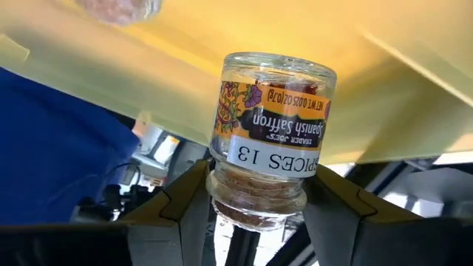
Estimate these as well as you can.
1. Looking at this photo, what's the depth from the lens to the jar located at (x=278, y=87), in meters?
It's roughly 0.074 m from the lens.
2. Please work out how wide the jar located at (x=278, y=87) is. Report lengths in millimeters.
Close to 38 mm.
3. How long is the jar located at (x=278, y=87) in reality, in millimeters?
About 57 mm.
